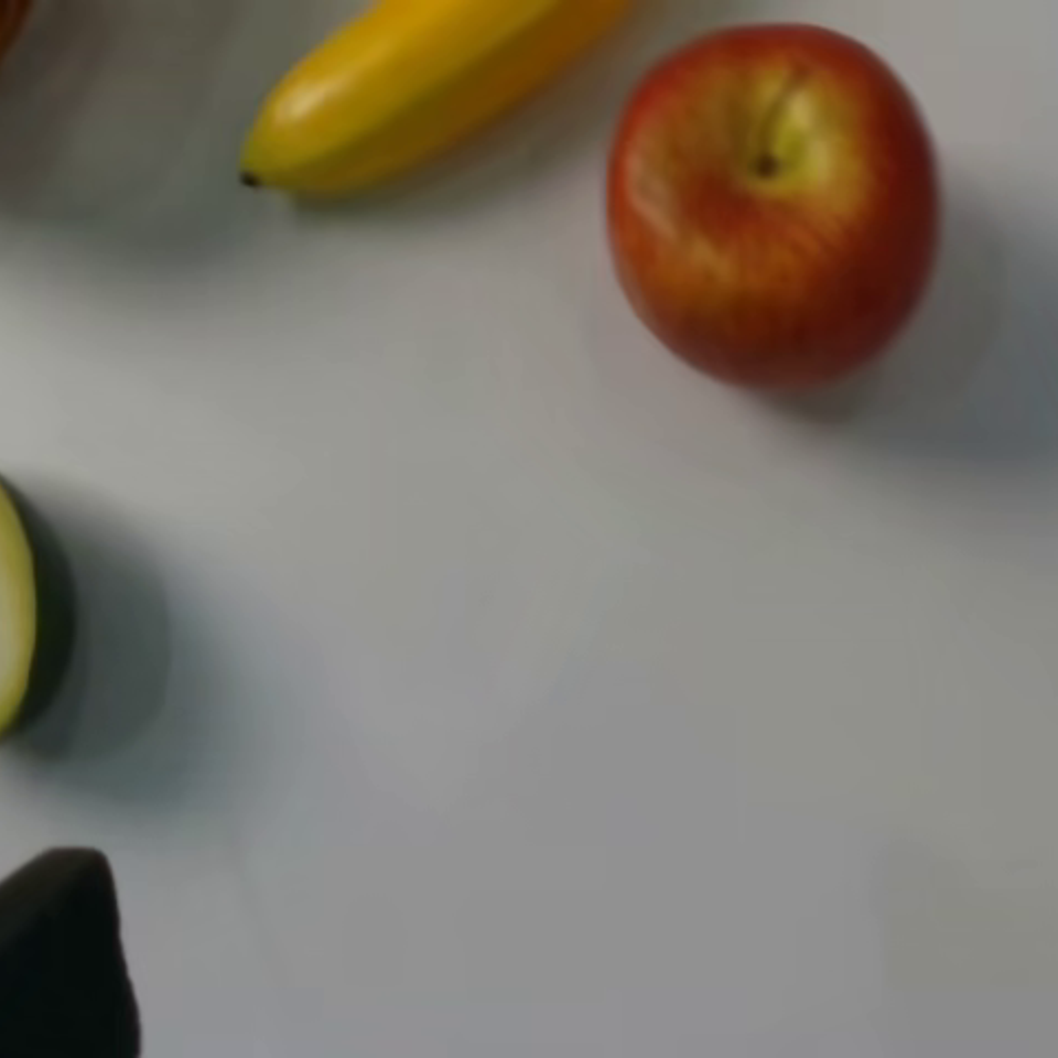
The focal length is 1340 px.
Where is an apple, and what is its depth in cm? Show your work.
Pixel: (774, 181)
Endpoints: (609, 207), (937, 207)
Apparent span = 937 - 609 = 328 px
Physical span ≈ 7.4 cm
Depth = focal length · physical span / apparent span = 1340 · 7.4 / 328 = 30.2 cm
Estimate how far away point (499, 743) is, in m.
0.366
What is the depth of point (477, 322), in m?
0.377
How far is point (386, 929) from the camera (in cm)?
36.6
